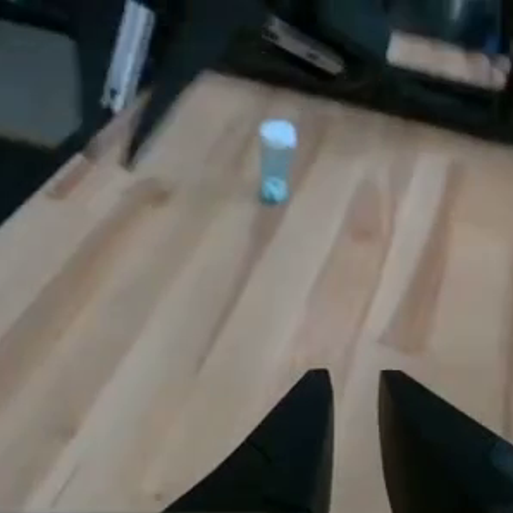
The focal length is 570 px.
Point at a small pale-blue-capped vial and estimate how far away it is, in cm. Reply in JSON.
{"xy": [276, 129], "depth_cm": 42.5}
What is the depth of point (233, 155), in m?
0.498
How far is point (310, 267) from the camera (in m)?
0.417
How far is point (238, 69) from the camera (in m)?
0.589
